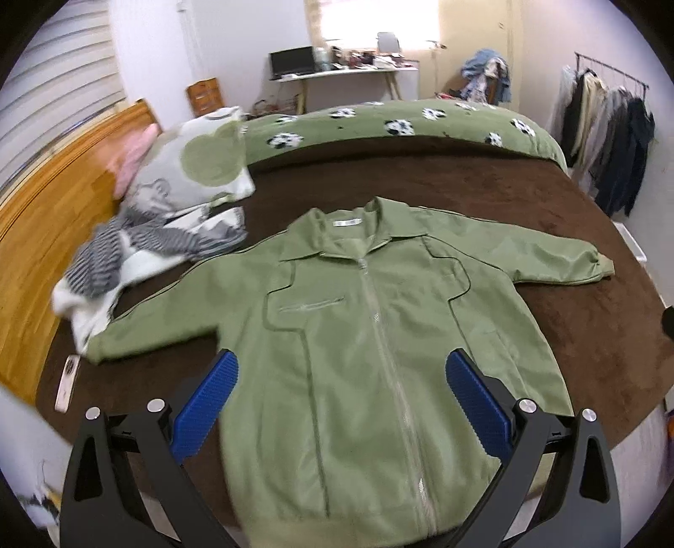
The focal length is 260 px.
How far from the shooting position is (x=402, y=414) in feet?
0.967

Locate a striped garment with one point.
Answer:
(100, 263)

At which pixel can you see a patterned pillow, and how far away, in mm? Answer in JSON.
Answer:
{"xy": [194, 173], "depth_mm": 717}

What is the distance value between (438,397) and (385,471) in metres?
0.119

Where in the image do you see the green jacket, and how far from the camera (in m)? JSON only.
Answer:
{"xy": [379, 337], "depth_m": 0.392}

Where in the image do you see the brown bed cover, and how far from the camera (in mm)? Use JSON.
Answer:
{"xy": [485, 186], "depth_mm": 666}

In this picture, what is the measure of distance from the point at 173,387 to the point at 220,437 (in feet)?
0.503

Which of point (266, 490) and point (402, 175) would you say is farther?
point (402, 175)

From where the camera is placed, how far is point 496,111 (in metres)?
0.812

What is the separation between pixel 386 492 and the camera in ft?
0.749

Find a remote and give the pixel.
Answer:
(68, 382)

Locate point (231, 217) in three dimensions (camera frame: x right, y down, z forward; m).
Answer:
(-0.295, -0.170, 0.654)

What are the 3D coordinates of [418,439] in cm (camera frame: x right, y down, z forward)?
(10.0, 20.0, 26.7)

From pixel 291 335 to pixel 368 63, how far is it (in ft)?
6.537

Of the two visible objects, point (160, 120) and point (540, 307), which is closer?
point (540, 307)

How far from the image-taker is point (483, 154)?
0.784m

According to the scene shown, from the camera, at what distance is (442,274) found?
1.486 feet

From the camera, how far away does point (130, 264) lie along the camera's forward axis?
1.730 ft

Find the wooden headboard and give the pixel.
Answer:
(38, 236)

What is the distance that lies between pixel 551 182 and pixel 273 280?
0.989m

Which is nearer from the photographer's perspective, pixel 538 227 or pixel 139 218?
pixel 538 227

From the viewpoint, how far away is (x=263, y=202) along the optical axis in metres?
0.715

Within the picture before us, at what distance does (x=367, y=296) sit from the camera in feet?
1.459
